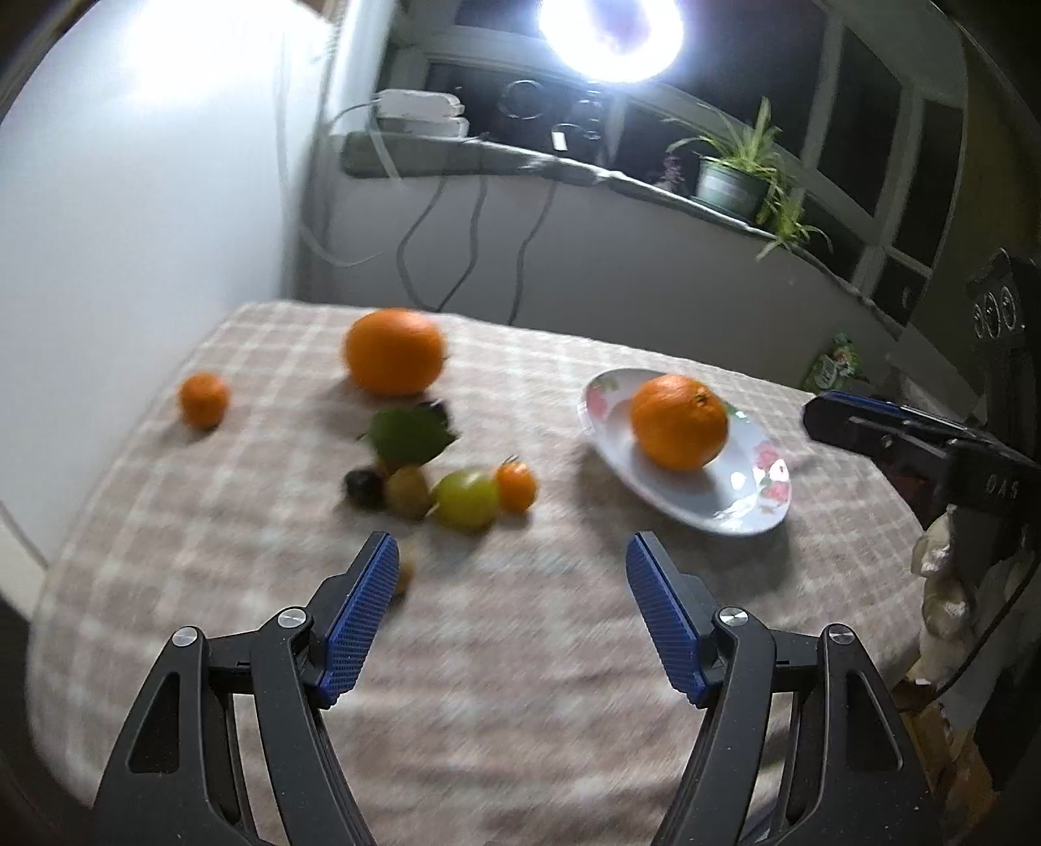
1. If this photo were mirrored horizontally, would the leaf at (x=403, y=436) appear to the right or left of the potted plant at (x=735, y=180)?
right
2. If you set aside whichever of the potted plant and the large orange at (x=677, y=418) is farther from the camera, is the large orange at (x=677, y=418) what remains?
yes
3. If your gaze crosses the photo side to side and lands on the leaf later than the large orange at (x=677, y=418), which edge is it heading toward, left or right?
left
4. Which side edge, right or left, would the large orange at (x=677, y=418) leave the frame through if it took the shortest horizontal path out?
right
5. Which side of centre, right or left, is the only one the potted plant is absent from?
left
